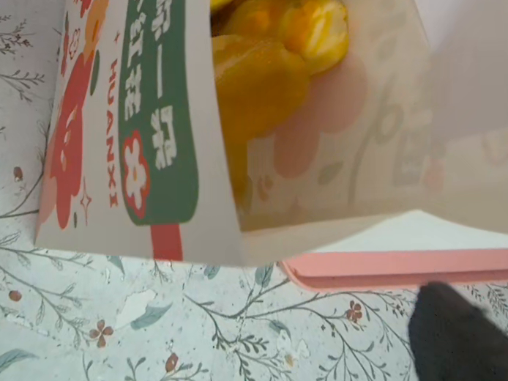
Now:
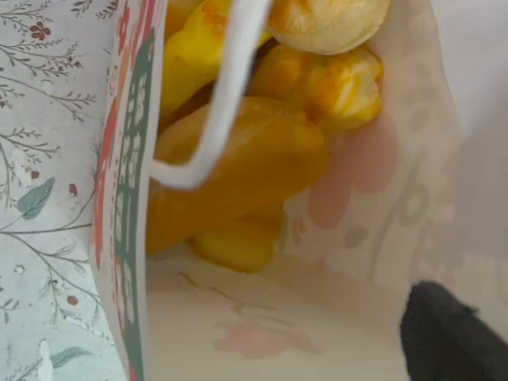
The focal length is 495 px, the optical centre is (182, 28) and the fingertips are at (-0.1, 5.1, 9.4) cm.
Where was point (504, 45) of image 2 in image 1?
out of view
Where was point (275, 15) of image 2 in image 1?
out of view
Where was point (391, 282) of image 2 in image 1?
[374, 194]
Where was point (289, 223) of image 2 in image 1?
[254, 185]
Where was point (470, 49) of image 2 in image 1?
out of view
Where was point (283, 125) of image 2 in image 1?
[268, 50]
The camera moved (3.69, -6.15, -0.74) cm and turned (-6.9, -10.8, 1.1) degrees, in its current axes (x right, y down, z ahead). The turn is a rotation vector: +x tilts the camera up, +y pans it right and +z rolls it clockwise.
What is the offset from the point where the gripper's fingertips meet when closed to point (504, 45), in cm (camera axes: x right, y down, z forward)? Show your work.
Same point in image 1: out of view, so can't triangulate
Estimated depth ~ 19.0 cm
Right of the camera = (x - centre x) * depth / focal length = (504 - 182) * 19.0 / 495 = 12.4 cm
Down from the camera = (y - centre y) * depth / focal length = (45 - 28) * 19.0 / 495 = 0.7 cm
Offset = (right, down, depth) - fingertips = (12.4, 0.7, 19.0) - (-0.1, 5.1, 9.4) = (12.5, -4.4, 9.6) cm
Between the fingers? no
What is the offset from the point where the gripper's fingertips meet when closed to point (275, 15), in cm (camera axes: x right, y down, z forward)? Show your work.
Same point in image 1: out of view, so can't triangulate
Estimated depth ~ 23.9 cm
Right of the camera = (x - centre x) * depth / focal length = (275 - 182) * 23.9 / 495 = 4.5 cm
Down from the camera = (y - centre y) * depth / focal length = (15 - 28) * 23.9 / 495 = -0.6 cm
Offset = (right, down, depth) - fingertips = (4.5, -0.6, 23.9) - (-0.1, 5.1, 9.4) = (4.6, -5.7, 14.5) cm
Between the fingers? no
